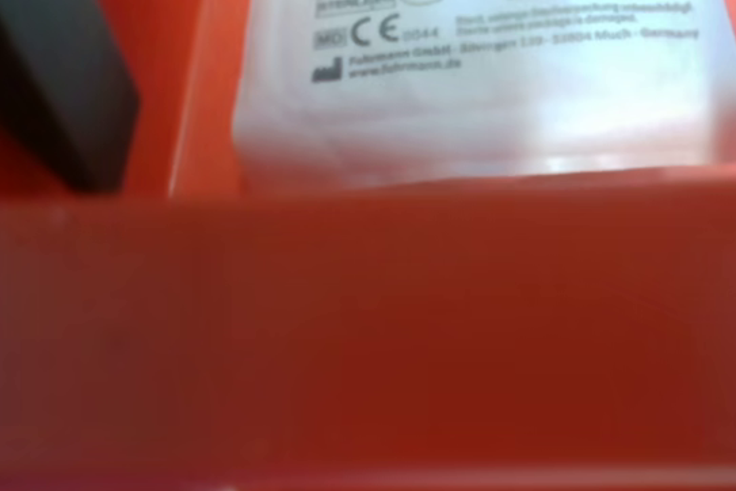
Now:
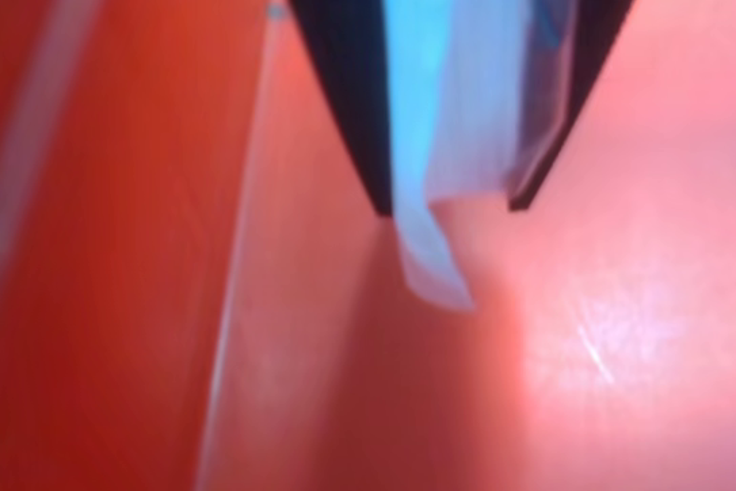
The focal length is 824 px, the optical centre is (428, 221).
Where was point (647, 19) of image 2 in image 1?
out of view
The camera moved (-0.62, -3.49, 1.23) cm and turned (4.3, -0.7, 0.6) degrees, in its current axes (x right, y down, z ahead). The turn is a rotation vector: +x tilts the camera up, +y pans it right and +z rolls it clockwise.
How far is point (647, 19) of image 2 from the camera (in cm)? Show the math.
Match in image 1: out of view, so can't triangulate
Depth ≈ 18.2 cm
